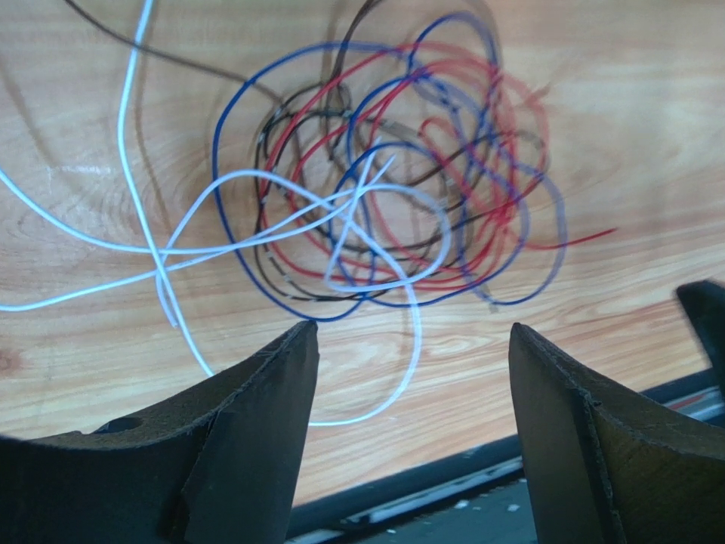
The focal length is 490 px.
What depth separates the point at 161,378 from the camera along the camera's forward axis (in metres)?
0.226

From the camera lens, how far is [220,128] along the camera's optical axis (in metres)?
0.201

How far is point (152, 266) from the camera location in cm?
21.2

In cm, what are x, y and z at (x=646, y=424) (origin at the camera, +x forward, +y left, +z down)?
(7.1, -4.4, 2.3)

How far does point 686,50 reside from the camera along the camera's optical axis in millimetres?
262

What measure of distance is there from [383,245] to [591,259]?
136 mm

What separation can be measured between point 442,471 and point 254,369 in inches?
9.04

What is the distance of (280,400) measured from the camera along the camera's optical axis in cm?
10.8

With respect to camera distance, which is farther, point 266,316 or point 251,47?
point 266,316

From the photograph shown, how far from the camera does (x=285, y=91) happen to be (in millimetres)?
207

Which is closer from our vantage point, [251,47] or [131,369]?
[251,47]

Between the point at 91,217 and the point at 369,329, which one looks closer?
the point at 91,217

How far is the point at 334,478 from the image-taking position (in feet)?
0.892

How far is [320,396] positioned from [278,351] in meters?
0.144

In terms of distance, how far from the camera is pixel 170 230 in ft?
0.687

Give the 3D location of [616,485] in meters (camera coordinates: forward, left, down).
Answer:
(0.066, -0.036, 0.030)

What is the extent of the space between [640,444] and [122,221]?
0.650 ft
